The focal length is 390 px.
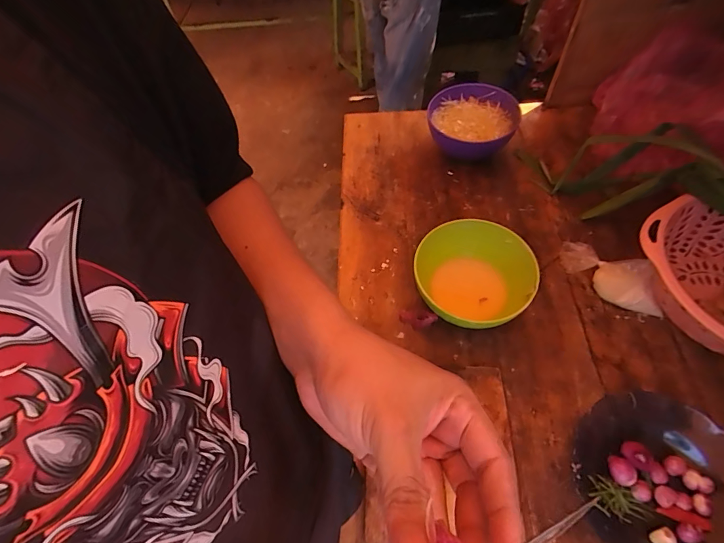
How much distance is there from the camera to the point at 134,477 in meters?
0.16

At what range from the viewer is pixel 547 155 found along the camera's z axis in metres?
0.68

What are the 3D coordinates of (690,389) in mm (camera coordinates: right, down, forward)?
(388, 139, 458)

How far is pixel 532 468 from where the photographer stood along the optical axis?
0.44 meters

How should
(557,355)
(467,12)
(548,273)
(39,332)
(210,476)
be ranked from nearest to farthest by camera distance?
1. (39,332)
2. (210,476)
3. (557,355)
4. (548,273)
5. (467,12)

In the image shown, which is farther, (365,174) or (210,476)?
(365,174)

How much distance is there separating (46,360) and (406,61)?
52.88 inches

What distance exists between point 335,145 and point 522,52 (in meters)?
1.06

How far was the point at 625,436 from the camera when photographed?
42.1 cm

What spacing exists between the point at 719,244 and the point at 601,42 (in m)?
0.36

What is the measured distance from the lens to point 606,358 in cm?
48.9

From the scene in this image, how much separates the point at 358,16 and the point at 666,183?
5.129ft

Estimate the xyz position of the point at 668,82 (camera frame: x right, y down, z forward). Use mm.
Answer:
(439, -270, 555)

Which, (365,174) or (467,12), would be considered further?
(467,12)

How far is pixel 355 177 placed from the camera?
696 millimetres

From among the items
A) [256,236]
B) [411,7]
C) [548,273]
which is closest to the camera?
[256,236]

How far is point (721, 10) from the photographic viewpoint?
1.694 ft

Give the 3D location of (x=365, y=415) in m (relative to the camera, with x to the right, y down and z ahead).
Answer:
(0.002, 0.074, 0.198)

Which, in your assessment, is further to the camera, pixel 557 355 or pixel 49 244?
pixel 557 355

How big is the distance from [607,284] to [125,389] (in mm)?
552

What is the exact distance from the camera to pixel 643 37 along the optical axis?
59.3 centimetres

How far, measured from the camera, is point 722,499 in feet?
1.27

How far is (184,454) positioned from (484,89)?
0.71 meters
